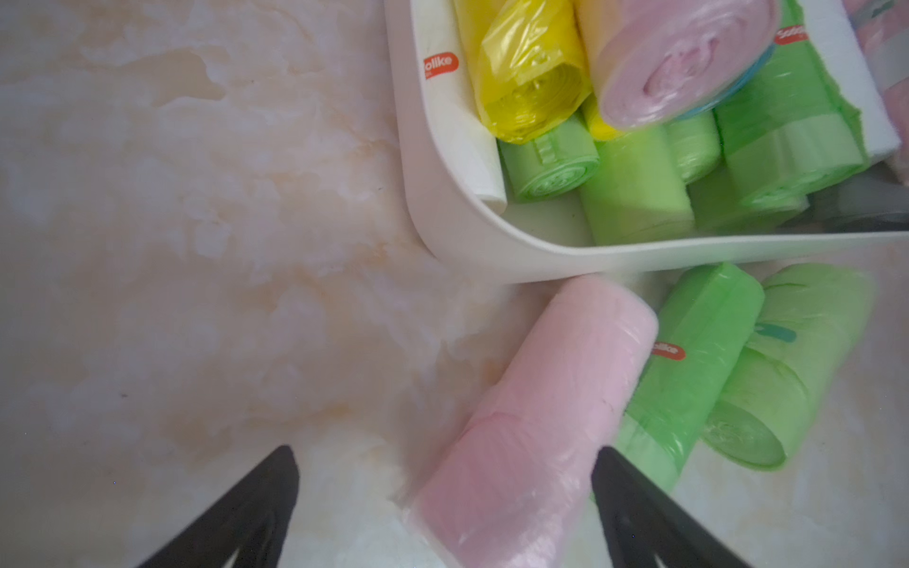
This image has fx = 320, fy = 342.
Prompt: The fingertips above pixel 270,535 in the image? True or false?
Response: True.

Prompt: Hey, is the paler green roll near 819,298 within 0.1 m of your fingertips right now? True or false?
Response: False.

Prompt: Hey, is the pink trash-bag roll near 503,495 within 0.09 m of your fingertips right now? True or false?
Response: True.

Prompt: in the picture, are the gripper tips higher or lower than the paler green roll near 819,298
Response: Lower.

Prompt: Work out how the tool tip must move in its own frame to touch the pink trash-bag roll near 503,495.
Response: Right: 0.021 m, down: 0.028 m, forward: 0.007 m.

